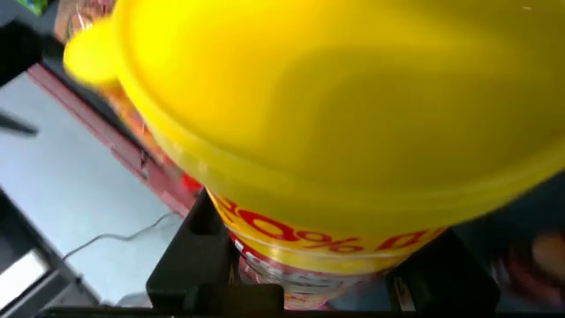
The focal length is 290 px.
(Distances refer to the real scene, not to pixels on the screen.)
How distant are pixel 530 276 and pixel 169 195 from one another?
40.7 cm

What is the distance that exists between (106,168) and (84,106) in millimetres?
1031

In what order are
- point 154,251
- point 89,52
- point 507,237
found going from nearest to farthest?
point 89,52 → point 507,237 → point 154,251

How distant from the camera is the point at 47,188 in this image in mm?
1308

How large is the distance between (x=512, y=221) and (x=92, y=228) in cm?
147.9

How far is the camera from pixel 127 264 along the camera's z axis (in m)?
1.227

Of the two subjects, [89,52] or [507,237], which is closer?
[89,52]

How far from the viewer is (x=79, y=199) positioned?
4.278ft

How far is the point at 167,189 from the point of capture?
0.397 meters

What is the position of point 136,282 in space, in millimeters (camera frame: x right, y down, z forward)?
(-604, 504, 1196)

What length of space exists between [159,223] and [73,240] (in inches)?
15.00

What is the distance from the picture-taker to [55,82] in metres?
0.494

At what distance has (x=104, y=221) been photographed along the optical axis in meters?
1.299

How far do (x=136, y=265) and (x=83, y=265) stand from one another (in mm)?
236

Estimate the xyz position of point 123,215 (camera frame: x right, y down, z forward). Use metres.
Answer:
(-0.721, 0.253, 1.309)

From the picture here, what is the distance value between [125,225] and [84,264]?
8.74 inches

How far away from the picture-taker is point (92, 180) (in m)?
1.329

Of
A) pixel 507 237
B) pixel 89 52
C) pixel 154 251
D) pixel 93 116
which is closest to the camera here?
pixel 89 52

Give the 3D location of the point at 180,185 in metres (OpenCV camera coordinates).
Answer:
(-0.135, 0.035, 0.383)

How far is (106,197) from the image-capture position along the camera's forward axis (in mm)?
1329

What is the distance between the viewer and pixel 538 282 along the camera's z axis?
0.256 metres
